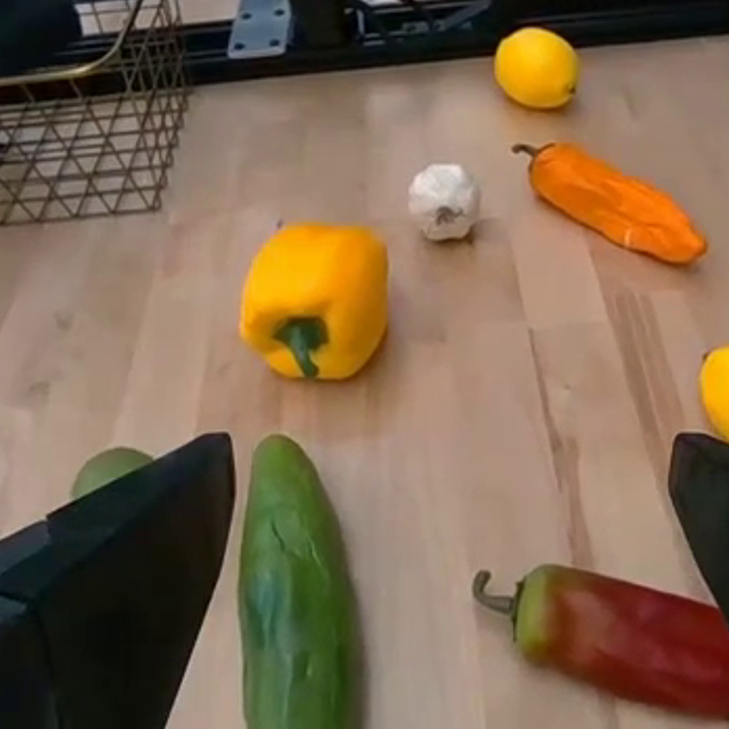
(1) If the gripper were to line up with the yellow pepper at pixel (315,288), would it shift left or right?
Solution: left
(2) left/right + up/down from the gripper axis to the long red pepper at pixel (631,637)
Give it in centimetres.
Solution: 7.9 centimetres to the right; 12.9 centimetres down
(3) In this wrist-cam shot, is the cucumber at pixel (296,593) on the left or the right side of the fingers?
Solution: left
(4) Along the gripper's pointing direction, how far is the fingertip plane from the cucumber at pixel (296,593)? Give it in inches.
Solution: 4.9 inches
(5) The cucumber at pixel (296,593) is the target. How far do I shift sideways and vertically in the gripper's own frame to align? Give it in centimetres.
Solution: 4.9 centimetres to the left; 12.3 centimetres down
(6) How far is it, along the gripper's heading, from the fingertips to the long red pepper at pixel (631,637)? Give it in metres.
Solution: 0.106 metres
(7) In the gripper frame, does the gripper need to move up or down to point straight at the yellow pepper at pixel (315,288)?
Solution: down
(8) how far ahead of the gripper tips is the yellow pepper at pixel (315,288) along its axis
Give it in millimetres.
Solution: 228 millimetres
